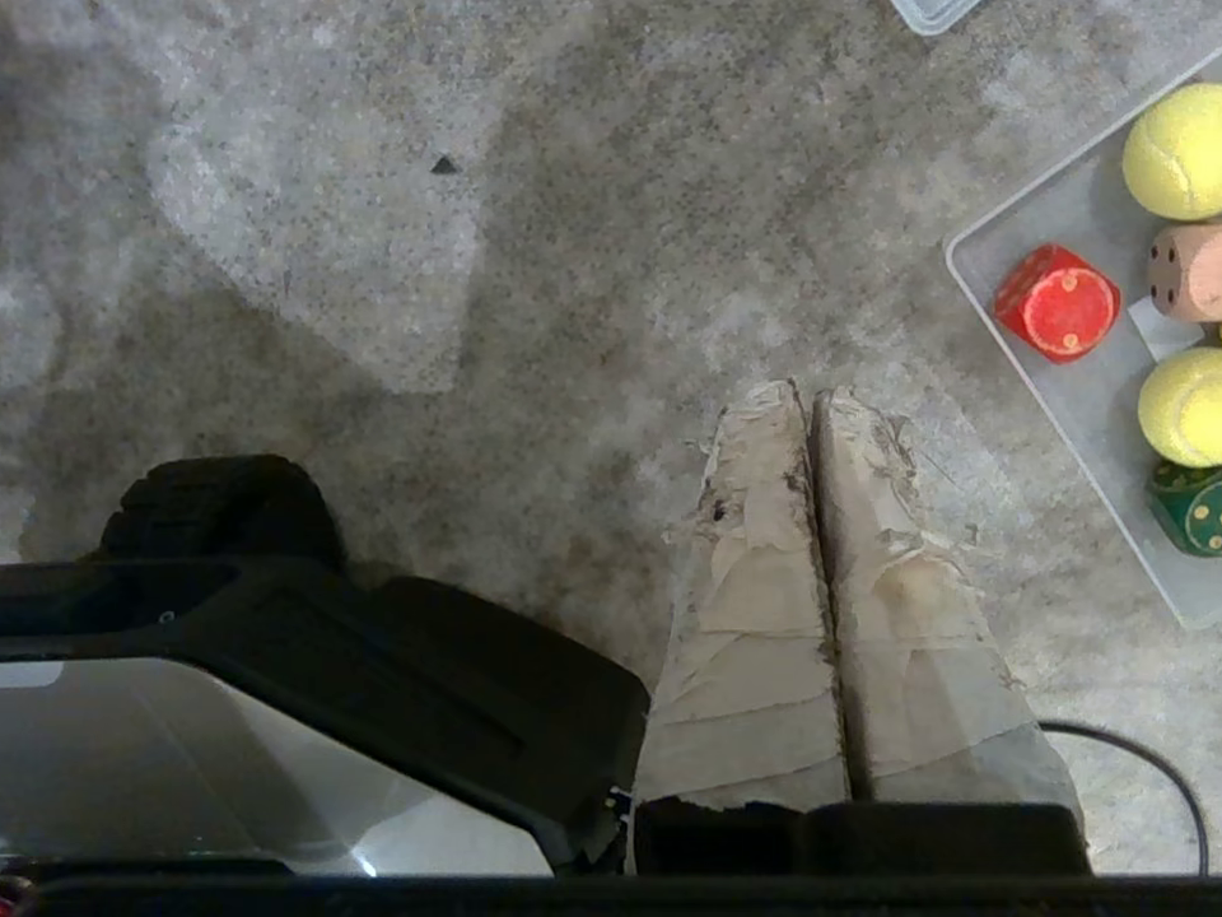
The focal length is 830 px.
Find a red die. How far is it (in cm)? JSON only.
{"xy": [1057, 303], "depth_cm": 41.9}
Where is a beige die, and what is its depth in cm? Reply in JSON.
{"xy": [1214, 269], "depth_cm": 41.1}
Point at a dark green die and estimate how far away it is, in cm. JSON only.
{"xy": [1209, 508], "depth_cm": 45.9}
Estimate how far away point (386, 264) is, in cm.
48.1
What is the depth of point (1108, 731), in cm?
57.3
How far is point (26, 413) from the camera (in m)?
0.525
